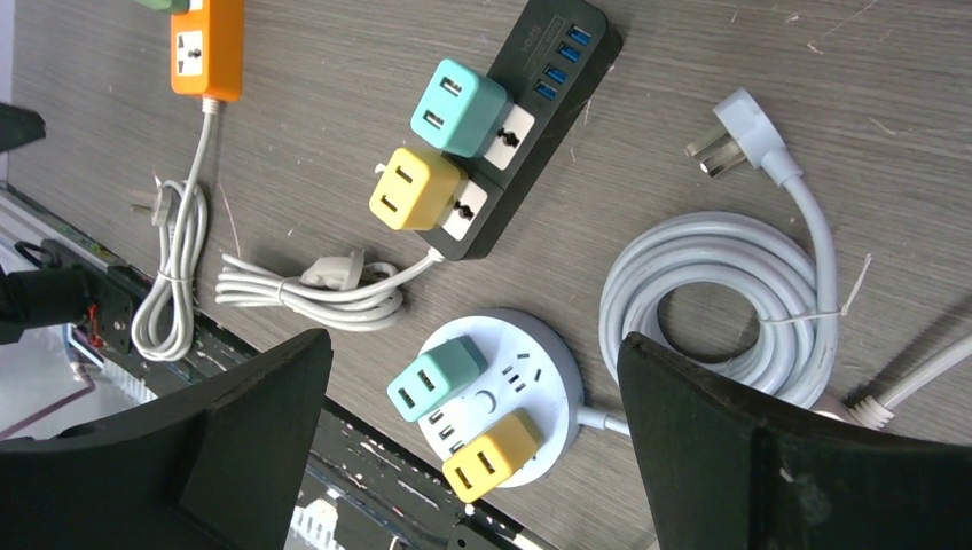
To bring the tool in line with the teal plug at (447, 367), nudge it left.
To center on the orange socket strip at (208, 28), the arm must translate left.
Looking down the gripper's axis, the fingertips are behind the yellow plug at (487, 461) by 1.1 centimetres.
The scene depth at the orange socket strip at (208, 28) is 38.5 centimetres.
